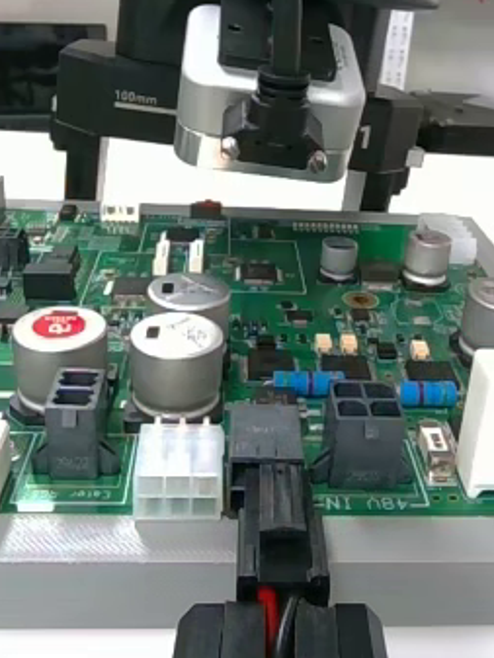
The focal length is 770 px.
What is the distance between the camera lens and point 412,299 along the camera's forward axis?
201mm

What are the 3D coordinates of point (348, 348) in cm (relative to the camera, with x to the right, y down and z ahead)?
(2.3, 0.4, 17.4)

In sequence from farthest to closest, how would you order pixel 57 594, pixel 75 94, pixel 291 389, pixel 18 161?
1. pixel 18 161
2. pixel 75 94
3. pixel 291 389
4. pixel 57 594

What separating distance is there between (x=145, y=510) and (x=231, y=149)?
0.233 feet

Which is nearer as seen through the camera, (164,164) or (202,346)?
(202,346)

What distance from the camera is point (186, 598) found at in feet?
0.40

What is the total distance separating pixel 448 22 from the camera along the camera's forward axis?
2532mm

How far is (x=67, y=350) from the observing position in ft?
0.47

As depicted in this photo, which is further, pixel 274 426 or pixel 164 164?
pixel 164 164

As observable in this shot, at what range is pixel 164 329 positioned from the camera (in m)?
0.15

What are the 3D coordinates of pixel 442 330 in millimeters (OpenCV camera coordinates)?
(48, 0, 185)

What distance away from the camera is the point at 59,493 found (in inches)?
5.24

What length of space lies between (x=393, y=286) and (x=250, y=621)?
0.12 metres

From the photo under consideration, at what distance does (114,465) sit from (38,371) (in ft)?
0.08

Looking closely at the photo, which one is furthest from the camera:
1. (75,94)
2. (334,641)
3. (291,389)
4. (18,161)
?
(18,161)

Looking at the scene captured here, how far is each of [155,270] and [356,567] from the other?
0.367ft

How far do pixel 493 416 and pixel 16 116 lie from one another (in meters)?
1.83

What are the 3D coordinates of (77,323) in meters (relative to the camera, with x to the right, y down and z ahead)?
(-0.033, -0.001, 0.153)

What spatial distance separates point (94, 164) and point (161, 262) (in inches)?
2.42

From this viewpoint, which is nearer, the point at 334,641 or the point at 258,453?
the point at 334,641

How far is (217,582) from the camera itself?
122 millimetres

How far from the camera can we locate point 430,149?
2.54 metres

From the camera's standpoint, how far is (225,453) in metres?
0.13
